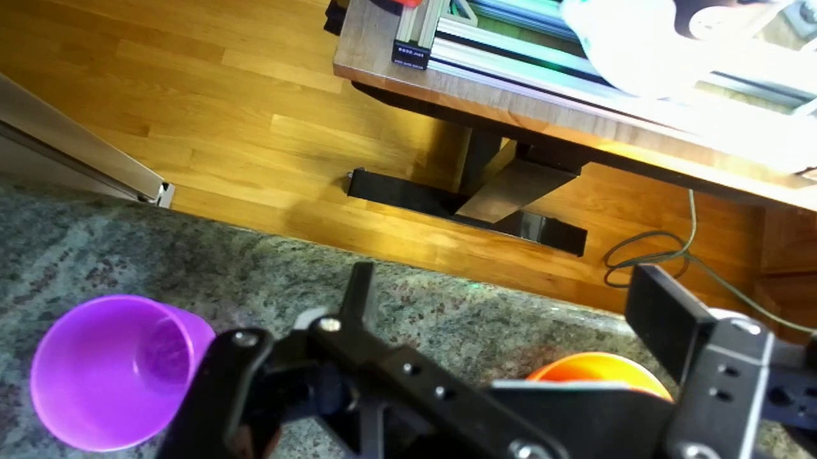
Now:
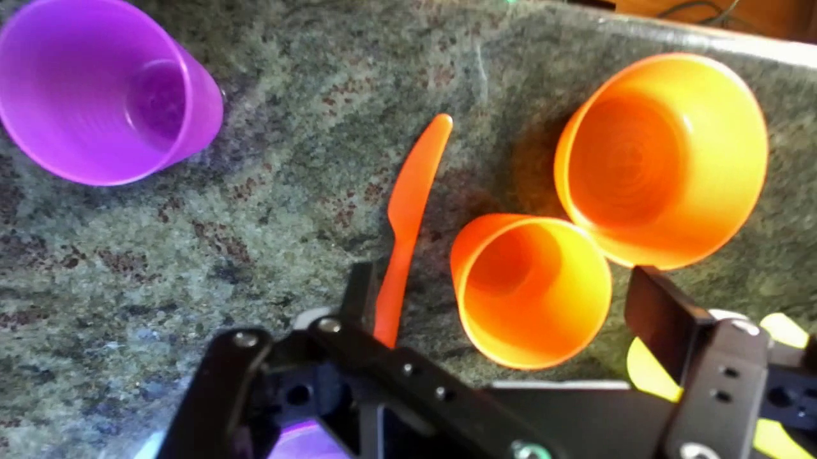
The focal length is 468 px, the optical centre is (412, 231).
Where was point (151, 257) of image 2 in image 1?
out of view
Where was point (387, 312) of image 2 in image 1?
out of view
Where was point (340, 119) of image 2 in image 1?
hidden
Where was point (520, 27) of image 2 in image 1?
[477, 310]
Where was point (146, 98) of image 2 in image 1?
[154, 346]
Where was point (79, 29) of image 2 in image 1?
[118, 312]
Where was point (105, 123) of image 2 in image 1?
[114, 373]
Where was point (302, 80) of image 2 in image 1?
hidden
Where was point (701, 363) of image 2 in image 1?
on the gripper
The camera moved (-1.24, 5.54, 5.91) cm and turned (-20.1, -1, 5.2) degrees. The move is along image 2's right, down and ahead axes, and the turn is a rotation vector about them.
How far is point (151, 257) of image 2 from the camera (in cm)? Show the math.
In image 1: out of view, so can't triangulate
Depth: about 29.0 cm
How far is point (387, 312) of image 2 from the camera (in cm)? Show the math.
In image 1: out of view, so can't triangulate
Depth: about 30.7 cm
